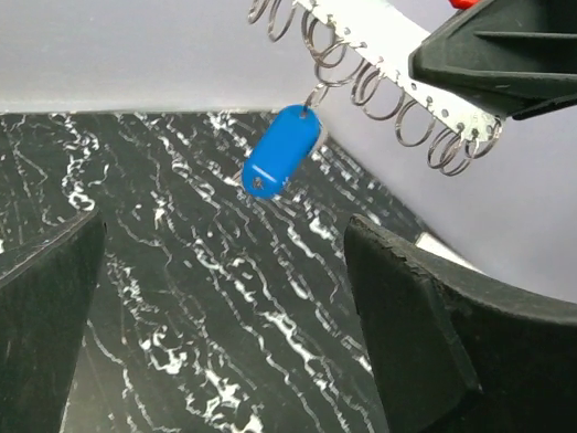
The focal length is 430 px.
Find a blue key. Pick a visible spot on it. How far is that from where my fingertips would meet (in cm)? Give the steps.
Where the fingertips would meet: pixel (221, 226), depth ≈ 14.9 cm
Blue key: pixel (287, 143), depth ≈ 19.8 cm
Forward = object depth - fingertip depth = 19.8 - 14.9 = 4.9 cm
Right of the fingertips ≈ 2.9 cm
Down from the fingertips ≈ -3.2 cm
Distance = √(forward² + right² + down²) = √(4.9² + 2.9² + (-3.2)²) = 6.5 cm
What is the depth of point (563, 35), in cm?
20.0
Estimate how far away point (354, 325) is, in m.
0.485
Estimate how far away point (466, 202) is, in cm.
72.4
